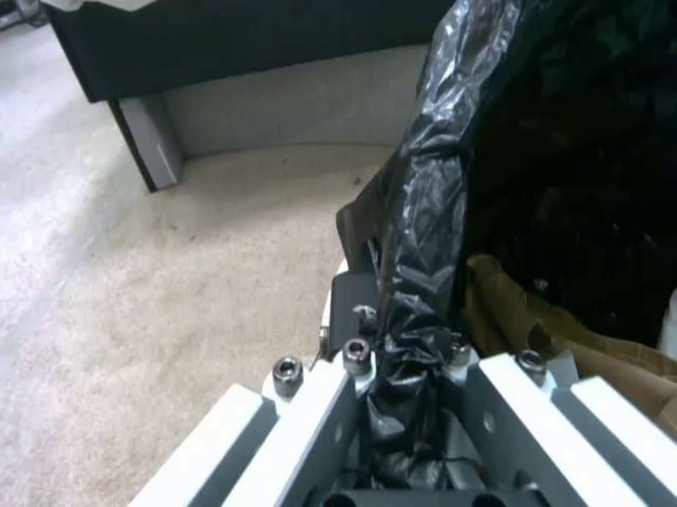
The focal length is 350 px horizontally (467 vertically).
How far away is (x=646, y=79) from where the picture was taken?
139 mm

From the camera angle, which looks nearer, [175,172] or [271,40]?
[271,40]

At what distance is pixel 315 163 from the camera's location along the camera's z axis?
31.01 inches

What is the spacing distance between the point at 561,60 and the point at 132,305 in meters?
0.66

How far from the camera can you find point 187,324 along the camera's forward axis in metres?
0.55

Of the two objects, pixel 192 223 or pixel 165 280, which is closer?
pixel 165 280

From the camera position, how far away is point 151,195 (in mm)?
819

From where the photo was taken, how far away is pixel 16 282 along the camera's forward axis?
69.6cm

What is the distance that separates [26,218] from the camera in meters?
0.85

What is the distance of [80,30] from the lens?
0.62 m

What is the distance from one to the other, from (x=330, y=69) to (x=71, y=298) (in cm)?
60.7

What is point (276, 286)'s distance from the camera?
569 mm

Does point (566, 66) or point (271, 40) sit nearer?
point (566, 66)

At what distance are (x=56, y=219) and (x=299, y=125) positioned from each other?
0.60 m

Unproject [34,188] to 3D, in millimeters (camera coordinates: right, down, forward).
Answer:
(-813, -139, 936)

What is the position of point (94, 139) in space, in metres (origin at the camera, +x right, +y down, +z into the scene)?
(-0.751, -0.275, 1.080)

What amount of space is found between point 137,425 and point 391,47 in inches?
25.75

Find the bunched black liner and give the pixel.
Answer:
[416, 296]
